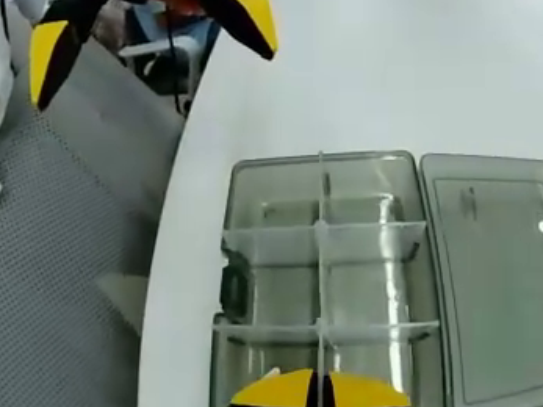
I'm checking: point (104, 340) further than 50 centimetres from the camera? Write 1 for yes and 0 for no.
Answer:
0
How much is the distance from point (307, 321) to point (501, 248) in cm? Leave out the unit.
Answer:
13.3
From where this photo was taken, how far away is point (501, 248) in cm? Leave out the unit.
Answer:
16.7
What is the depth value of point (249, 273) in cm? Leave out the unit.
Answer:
21.5
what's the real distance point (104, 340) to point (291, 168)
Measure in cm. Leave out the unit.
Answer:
19.0
